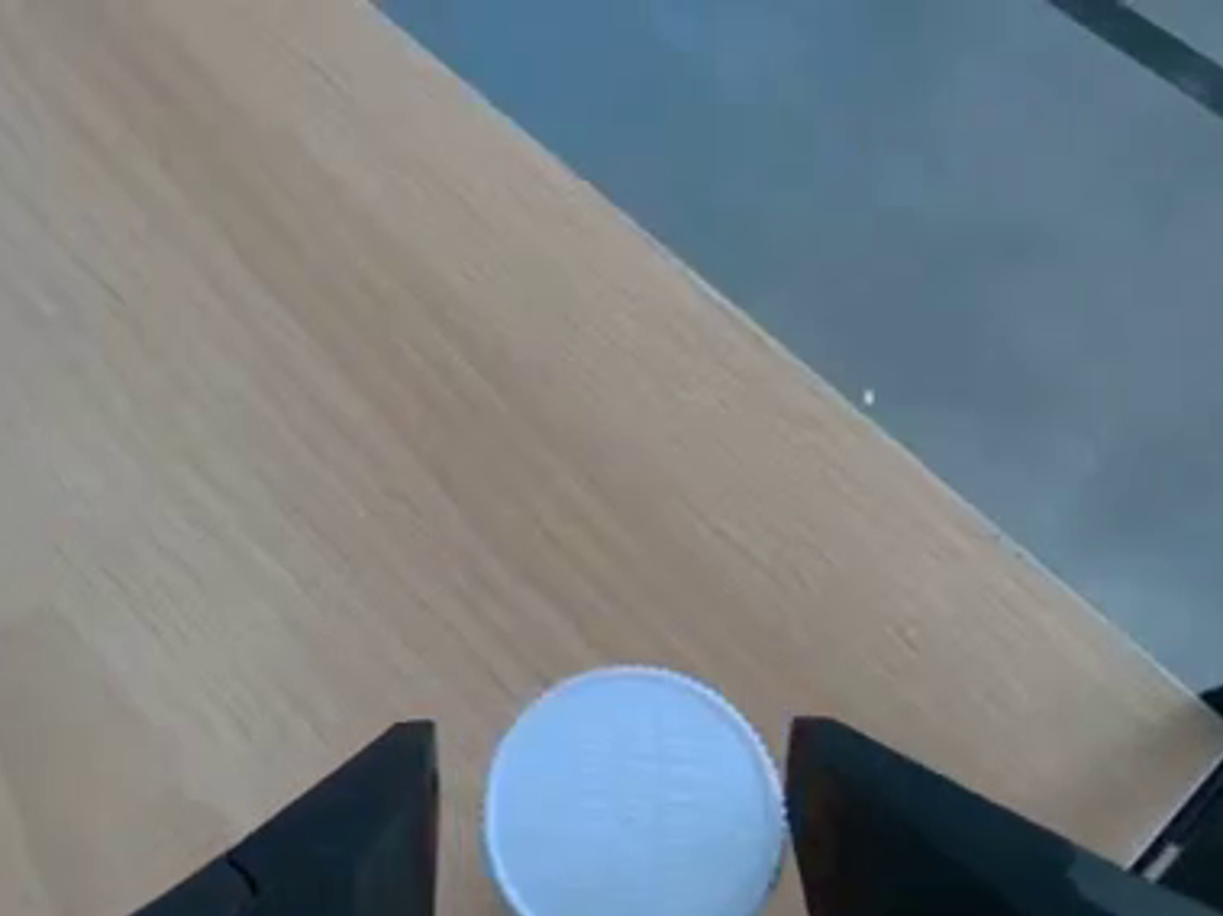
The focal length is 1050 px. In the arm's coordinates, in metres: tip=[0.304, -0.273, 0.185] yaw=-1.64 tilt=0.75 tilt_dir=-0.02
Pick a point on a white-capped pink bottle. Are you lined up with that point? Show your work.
White-capped pink bottle: at (630, 817)
Going straight down, the gripper lands at: (632, 757)
Offset right in the picture ≈ 0.000 m
Offset up in the picture ≈ -0.009 m
Picture right, in the arm's axes = (cos(yaw), sin(yaw)) = (cos(-1.64), sin(-1.64)) = (-0.069, -0.998)
Picture up, in the arm's axes = (-sin(yaw), cos(yaw)) = (0.998, -0.069)
Move = offset right × picture right + offset up × picture up = 0.000 × (-0.069, -0.998) + (-0.009) × (0.998, -0.069) = (-0.009, 0.001) m
Goal = tip + move = (0.304, -0.273) + (-0.009, 0.001) = (0.295, -0.272) m
Distance to move = √((-0.009)² + 0.001²) = 0.009 m
Lined up (within 0.02 m)? 0.009 < 0.02, so yes
